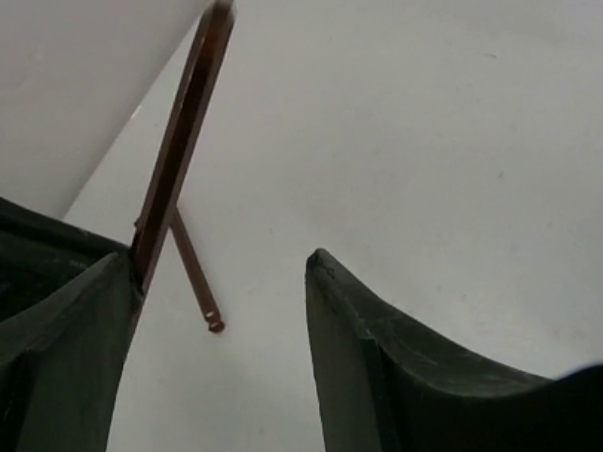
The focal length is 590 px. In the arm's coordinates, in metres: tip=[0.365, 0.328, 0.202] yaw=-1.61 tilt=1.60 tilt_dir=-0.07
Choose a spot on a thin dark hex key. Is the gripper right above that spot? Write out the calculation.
Thin dark hex key: pixel (213, 33)
Spot straight below the gripper: (516, 437)
Gap right in the picture ~ 0.027 m (as if seen from straight overhead; perspective puts the point's pixel left of the landing spot)
Gap up in the picture ~ 0.043 m
Picture right, in the arm's axes = (cos(yaw), sin(yaw)) = (cos(-1.61), sin(-1.61)) = (-0.039, -0.999)
Picture up, in the arm's axes = (-sin(yaw), cos(yaw)) = (0.999, -0.039)
Move = gap right * picture right + gap up * picture up = 0.027 * (-0.039, -0.999) + 0.043 * (0.999, -0.039) = (0.042, -0.029) m
Target = tip + move = (0.365, 0.328) + (0.042, -0.029) = (0.407, 0.299) m
Distance to move = sqrt(0.042**2 + (-0.029)**2) = 0.051 m
Lined up (within 0.02 m)? 0.051 >= 0.02, so no
